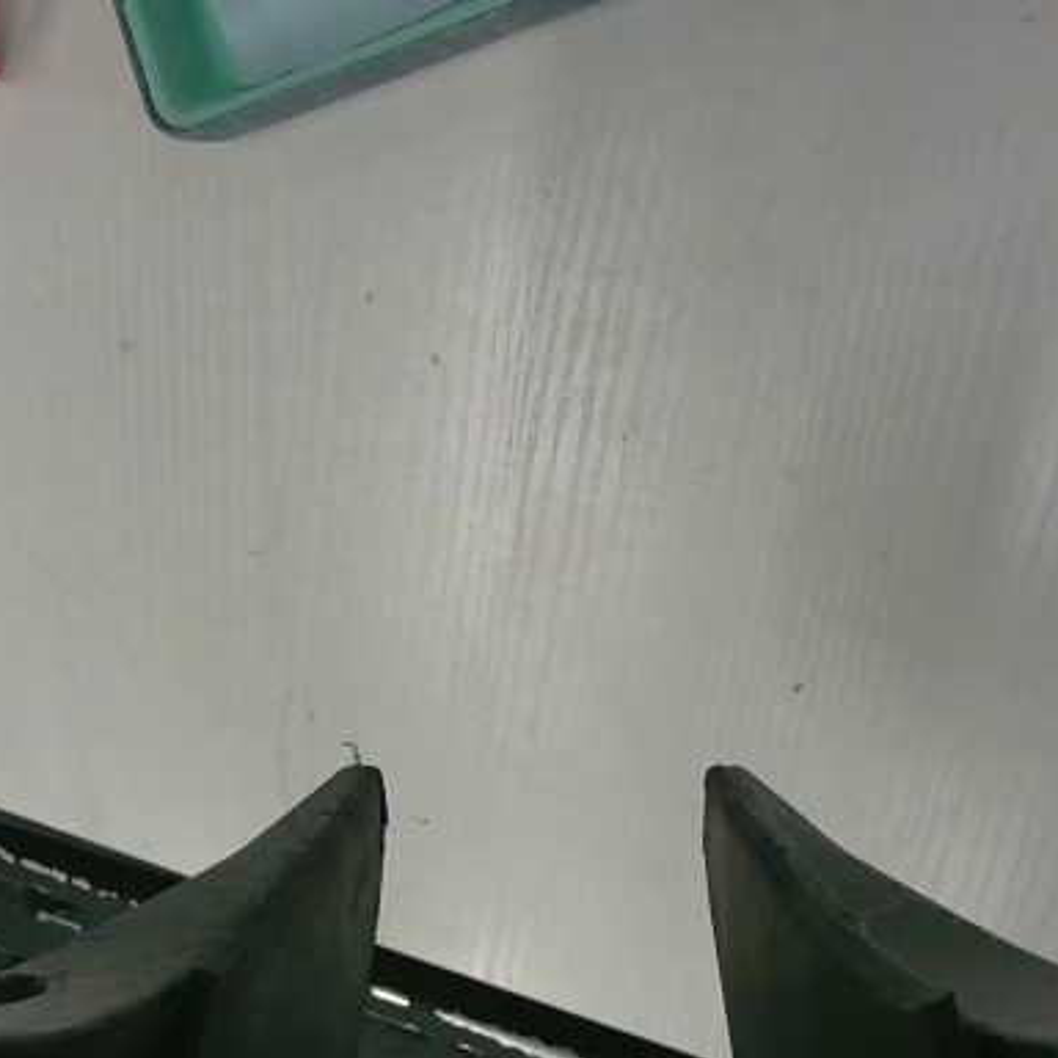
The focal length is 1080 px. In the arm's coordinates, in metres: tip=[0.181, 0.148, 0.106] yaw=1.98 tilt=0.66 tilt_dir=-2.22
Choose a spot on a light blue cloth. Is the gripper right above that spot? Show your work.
Light blue cloth: at (276, 39)
Spot straight below the gripper: (705, 606)
Offset right in the image ≈ -0.095 m
Offset up in the image ≈ 0.116 m
Image right, in the arm's axes = (cos(yaw), sin(yaw)) = (cos(1.98), sin(1.98)) = (-0.398, 0.917)
Image up, in the arm's axes = (-sin(yaw), cos(yaw)) = (-0.917, -0.398)
Move = offset right × image right + offset up × image up = -0.095 × (-0.398, 0.917) + 0.116 × (-0.917, -0.398) = (-0.069, -0.133) m
Goal = tip + move = (0.181, 0.148) + (-0.069, -0.133) = (0.112, 0.015) m
Distance to move = √((-0.069)² + (-0.133)²) = 0.150 m
Lined up (within 0.02 m)? 0.150 ≥ 0.02, so no
